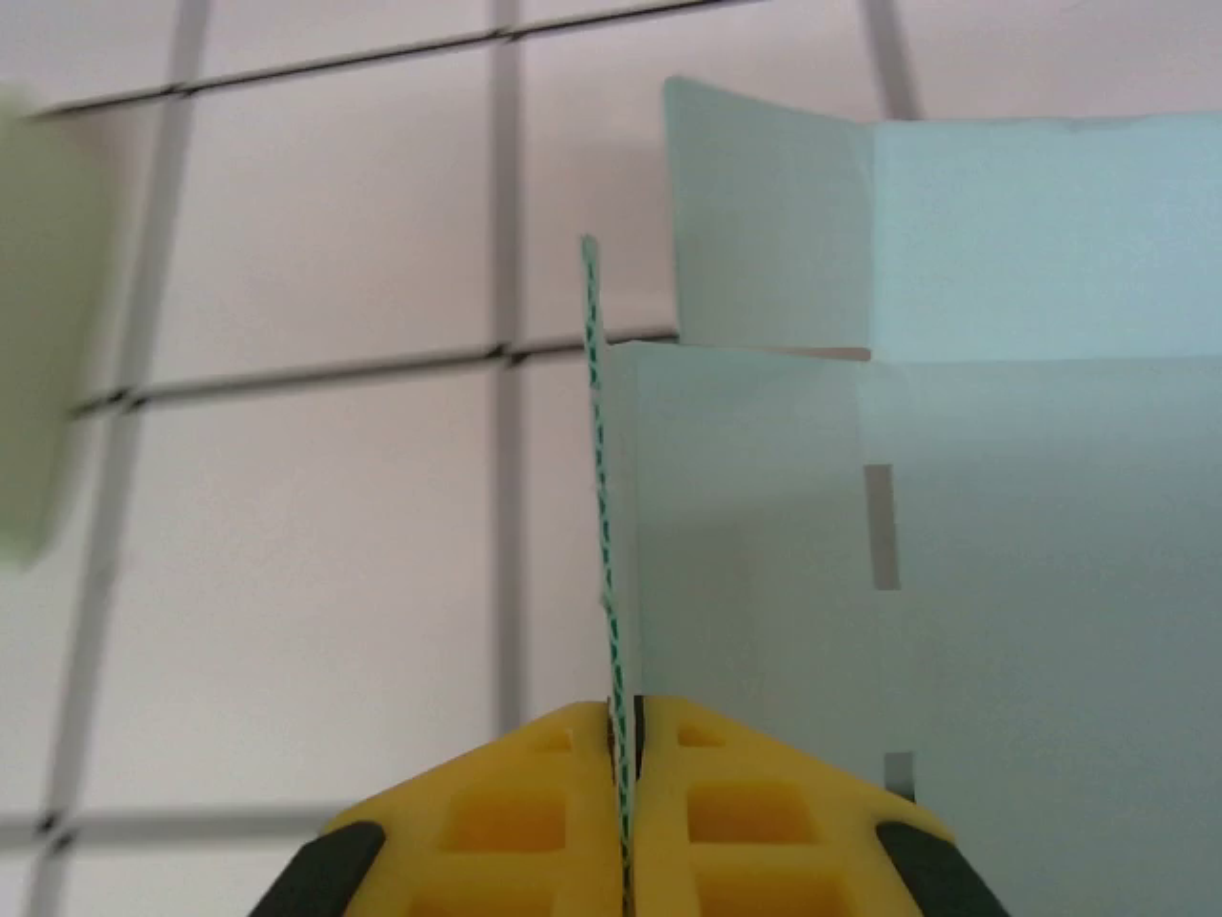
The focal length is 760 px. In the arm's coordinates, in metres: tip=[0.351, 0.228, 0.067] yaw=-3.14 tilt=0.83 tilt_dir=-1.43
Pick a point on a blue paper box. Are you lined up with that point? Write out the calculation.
Blue paper box: pixel (917, 554)
Where the gripper would land if lowered vertically: (673, 746)
Gap right in the image ~ 0.050 m
Gap up in the image ~ 0.035 m
Image right, in the arm's axes = (cos(yaw), sin(yaw)) = (cos(-3.14), sin(-3.14)) = (-1.000, -0.002)
Image up, in the arm's axes = (-sin(yaw), cos(yaw)) = (0.002, -1.000)
Move = gap right * image right + gap up * image up = 0.050 * (-1.000, -0.002) + 0.035 * (0.002, -1.000) = (-0.050, -0.035) m
Target = tip + move = (0.351, 0.228) + (-0.050, -0.035) = (0.301, 0.193) m
Distance to move = sqrt((-0.050)**2 + (-0.035)**2) = 0.061 m
Lined up (within 0.02 m)? 0.061 >= 0.02, so no
